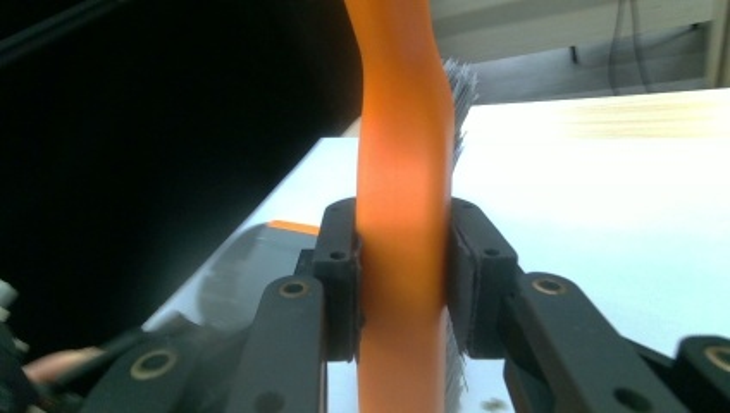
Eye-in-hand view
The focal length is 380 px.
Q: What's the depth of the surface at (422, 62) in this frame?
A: approx. 8 cm
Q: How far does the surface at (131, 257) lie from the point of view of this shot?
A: approx. 88 cm
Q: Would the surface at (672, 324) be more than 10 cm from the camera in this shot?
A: yes
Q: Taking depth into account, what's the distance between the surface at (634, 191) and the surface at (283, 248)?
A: approx. 34 cm
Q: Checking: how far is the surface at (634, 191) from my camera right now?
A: approx. 29 cm
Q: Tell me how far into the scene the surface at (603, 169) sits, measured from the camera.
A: approx. 32 cm
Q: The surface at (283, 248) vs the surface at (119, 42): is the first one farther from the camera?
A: no
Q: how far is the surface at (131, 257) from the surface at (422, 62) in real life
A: approx. 99 cm
